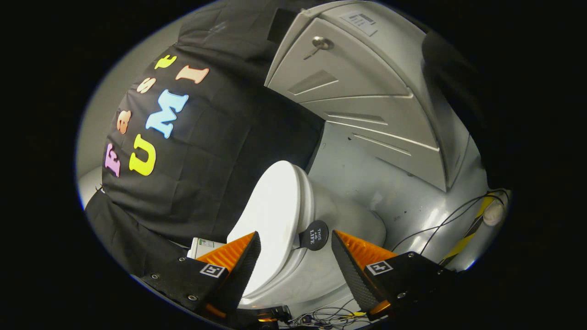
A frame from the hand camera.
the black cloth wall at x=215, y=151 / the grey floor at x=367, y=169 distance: 92 centimeters
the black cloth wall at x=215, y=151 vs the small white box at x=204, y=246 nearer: the small white box
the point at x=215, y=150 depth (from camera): 88 centimeters
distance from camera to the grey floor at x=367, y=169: 67 centimeters
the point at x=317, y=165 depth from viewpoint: 104 centimeters
